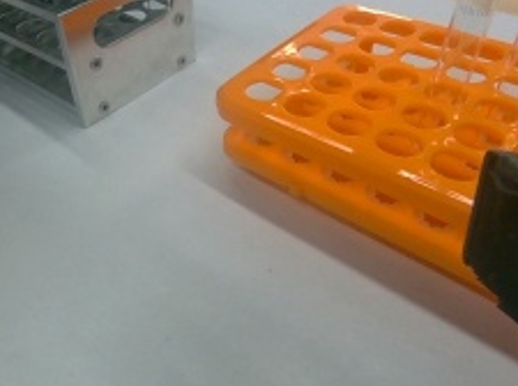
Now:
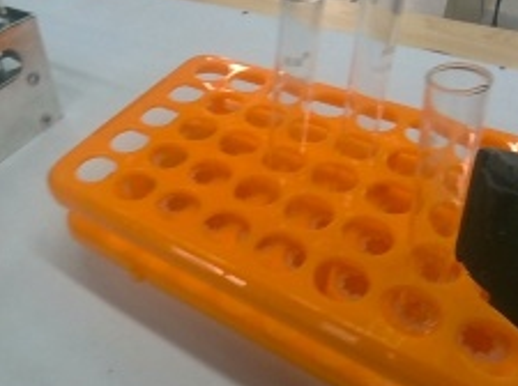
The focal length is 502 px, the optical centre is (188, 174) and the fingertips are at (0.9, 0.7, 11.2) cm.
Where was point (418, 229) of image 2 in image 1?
out of view
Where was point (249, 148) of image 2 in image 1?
[409, 81]
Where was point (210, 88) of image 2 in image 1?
[361, 32]
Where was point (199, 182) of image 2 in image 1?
[365, 105]
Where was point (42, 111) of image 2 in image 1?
[180, 52]
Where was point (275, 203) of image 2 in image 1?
[441, 127]
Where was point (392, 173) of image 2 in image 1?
out of view
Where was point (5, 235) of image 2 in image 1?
[154, 156]
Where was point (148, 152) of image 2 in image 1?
[310, 80]
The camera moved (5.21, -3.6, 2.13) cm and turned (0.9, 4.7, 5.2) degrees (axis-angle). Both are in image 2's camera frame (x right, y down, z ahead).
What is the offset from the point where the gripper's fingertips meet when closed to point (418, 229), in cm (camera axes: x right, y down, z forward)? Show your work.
In image 1: out of view, so can't triangulate
Depth by eye ≈ 17.3 cm
Right of the camera = (x − centre x) × depth ÷ focal length = (418 − 188) × 17.3 ÷ 502 = 7.9 cm
Down from the camera = (y − centre y) × depth ÷ focal length = (229 − 174) × 17.3 ÷ 502 = 1.9 cm
Offset = (right, down, depth) − fingertips = (7.9, 1.9, 17.3) − (0.9, 0.7, 11.2) = (7.0, 1.2, 6.1) cm
Between the fingers? no
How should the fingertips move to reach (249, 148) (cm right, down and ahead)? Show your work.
In image 1: (409, 81)
Lens distortion: small
With the camera's turn undone = (409, 81) rotated by (-0.9, -4.7, -5.2) degrees = (352, 75)
Disparity in x = 352 − 249 = 103 px
Pixels from centre = 352 − 188 = 164 px
Depth = (focal length × move right − pixels from centre × move ahead) ÷ disparity = (502 × 5.21 − 164 × 2.13) ÷ 103 = (2615.42 − 349.32) ÷ 103 = 2266.1 ÷ 103 = 22.0 cm
Right of the camera = (x − centre x) × depth ÷ focal length = (249 − 188) × 22.0 ÷ 502 = 2.7 cm
Down from the camera = (y − centre y) × depth ÷ focal length = (148 − 174) × 22.0 ÷ 502 = -1.1 cm
Offset = (right, down, depth) − fingertips = (2.7, -1.1, 22.0) − (0.9, 0.7, 11.2) = (1.8, -1.8, 10.8) cm
Between the fingers? no
